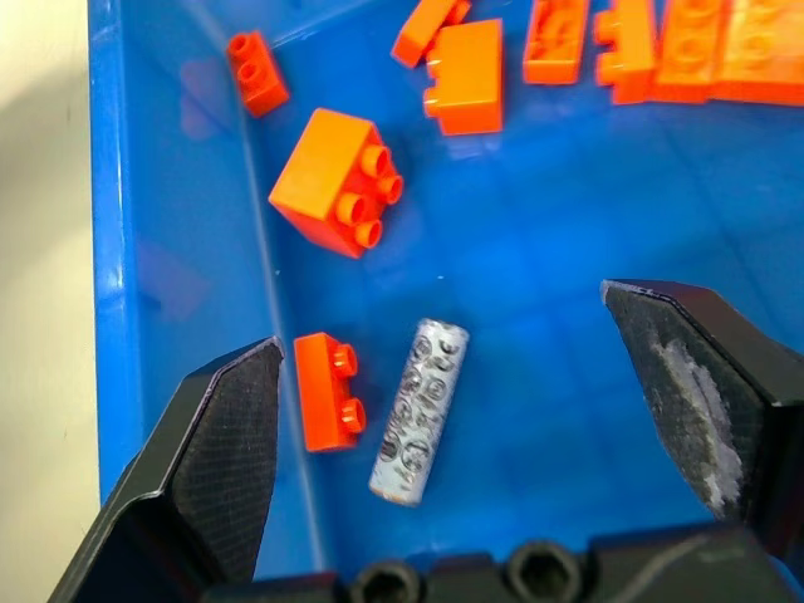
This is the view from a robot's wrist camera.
[request] What's the depth to the orange block? Roughly is fine. Reply in plain English.
[reply] 5 inches or so.
